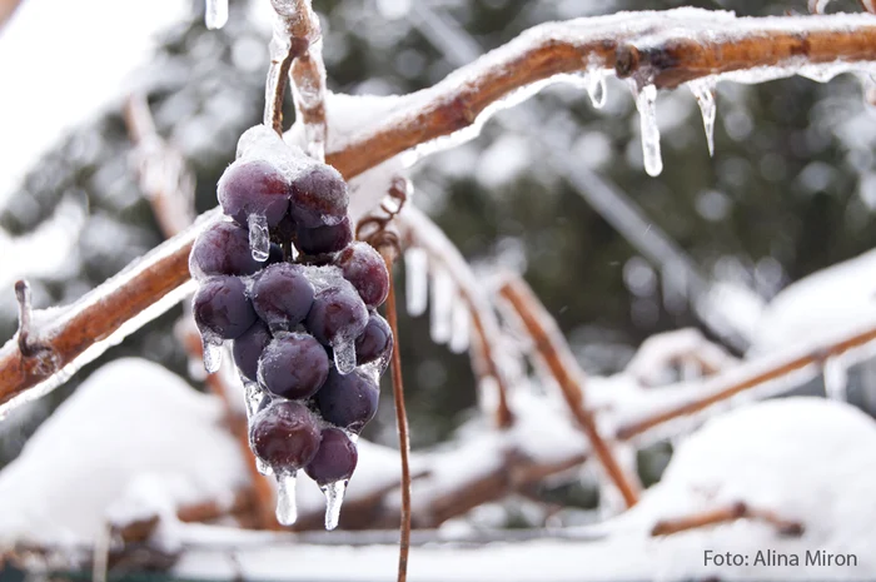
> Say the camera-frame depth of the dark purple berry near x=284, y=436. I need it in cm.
30 cm
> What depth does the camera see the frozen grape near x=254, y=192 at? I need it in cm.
31 cm
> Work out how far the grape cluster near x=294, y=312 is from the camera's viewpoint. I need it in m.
0.30 m
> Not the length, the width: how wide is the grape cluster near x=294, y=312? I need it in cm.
5 cm
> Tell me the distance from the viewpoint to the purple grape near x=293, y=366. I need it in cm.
30 cm
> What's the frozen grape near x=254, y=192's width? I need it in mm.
17 mm
